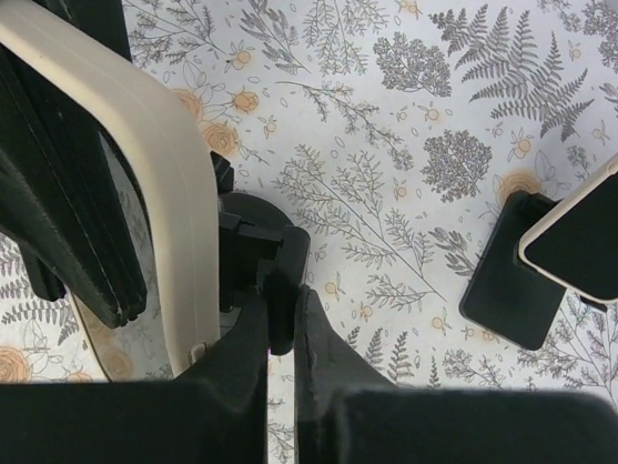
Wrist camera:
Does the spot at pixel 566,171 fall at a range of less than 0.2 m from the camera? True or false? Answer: false
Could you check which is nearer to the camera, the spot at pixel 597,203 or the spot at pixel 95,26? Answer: Comparing the spot at pixel 597,203 with the spot at pixel 95,26, the nearer to the camera is the spot at pixel 95,26.
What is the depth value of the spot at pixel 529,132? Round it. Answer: The spot at pixel 529,132 sits 0.41 m from the camera.
